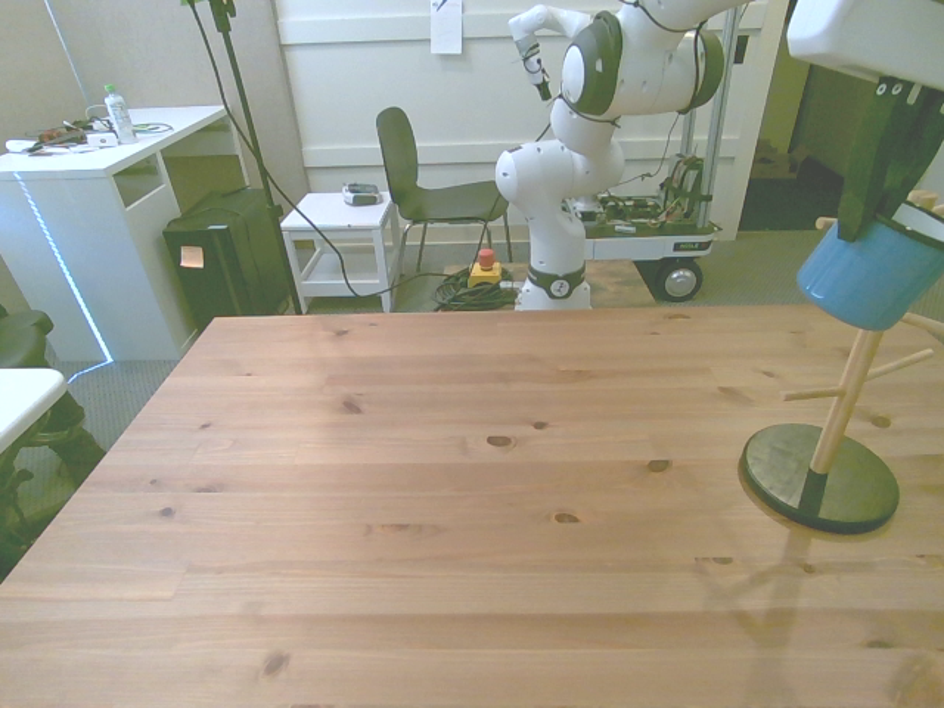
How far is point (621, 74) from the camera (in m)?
0.725
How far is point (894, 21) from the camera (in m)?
0.342
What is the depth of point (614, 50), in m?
0.710
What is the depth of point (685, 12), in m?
0.652
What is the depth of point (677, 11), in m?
0.650
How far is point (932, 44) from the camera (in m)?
0.351
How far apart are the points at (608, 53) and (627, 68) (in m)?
0.031
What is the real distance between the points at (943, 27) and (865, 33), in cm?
5.2
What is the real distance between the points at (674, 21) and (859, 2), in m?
0.386
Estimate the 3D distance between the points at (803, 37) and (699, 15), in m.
0.349
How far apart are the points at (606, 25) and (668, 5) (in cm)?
8.4
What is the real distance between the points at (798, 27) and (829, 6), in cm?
2.2
